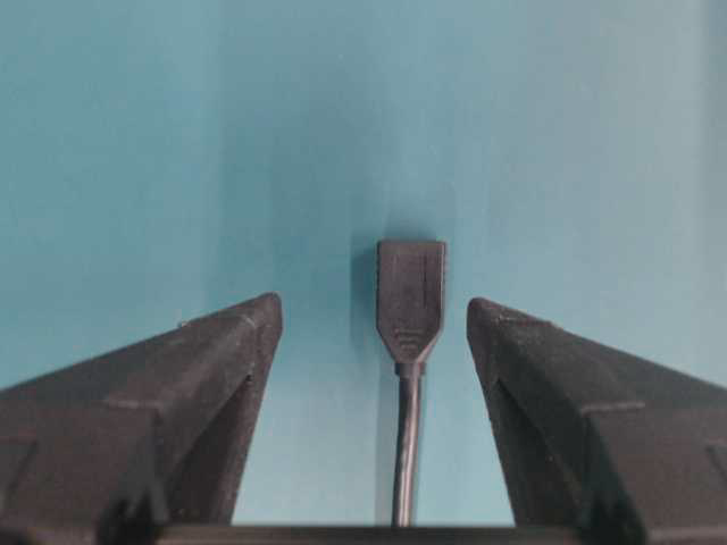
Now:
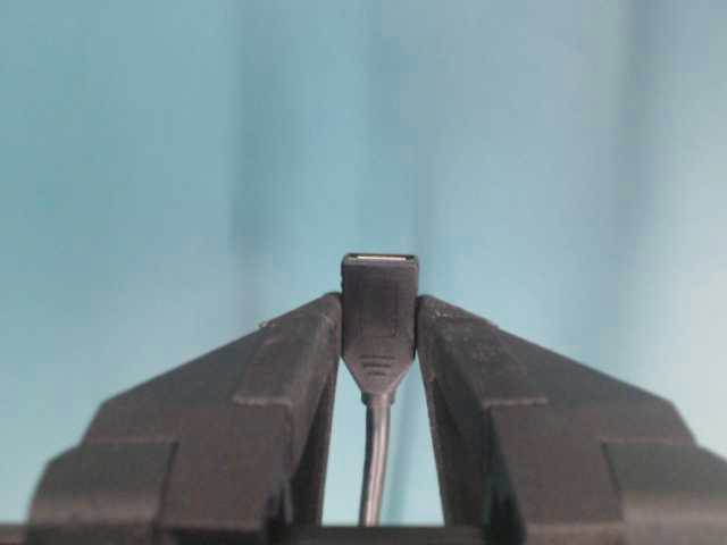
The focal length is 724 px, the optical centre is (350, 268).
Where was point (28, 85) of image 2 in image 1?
[64, 90]
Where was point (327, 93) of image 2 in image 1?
[387, 94]
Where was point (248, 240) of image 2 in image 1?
[297, 258]
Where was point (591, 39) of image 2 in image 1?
[681, 29]
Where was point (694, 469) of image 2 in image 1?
on the gripper
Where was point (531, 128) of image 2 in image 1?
[615, 130]
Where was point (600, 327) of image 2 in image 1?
[702, 358]
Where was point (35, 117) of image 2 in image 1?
[70, 124]
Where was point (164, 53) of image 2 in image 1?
[209, 54]
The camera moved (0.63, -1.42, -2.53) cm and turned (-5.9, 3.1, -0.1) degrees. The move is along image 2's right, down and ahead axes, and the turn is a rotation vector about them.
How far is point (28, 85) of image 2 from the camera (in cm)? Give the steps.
Match in image 1: (64, 90)
Lens distortion: small
Without the rotation = (64, 90) rotated by (5.9, -3.1, 0.1) degrees = (8, 3)
Parallax in y = 3 - 85 = -82 px
Pixels from centre = 3 - 268 = -265 px
Depth = (focal length · move down - pixels from centre · move ahead) / parallax = (724 · (-1.42) - (-265) · (-2.53)) / (-82) = (-1028.08 - 670.45) / (-82) = -1698.53 / (-82) = 20.7 cm
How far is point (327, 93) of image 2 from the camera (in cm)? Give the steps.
Match in image 1: (387, 94)
Lens distortion: small
Without the rotation = (387, 94) rotated by (5.9, -3.1, 0.1) degrees = (349, 13)
Parallax in y = 13 - 93 = -80 px
Pixels from centre = 13 - 268 = -255 px
Depth = (focal length · move down - pixels from centre · move ahead) / parallax = (724 · (-1.42) - (-255) · (-2.53)) / (-80) = (-1028.08 - 645.15) / (-80) = -1673.23 / (-80) = 20.9 cm
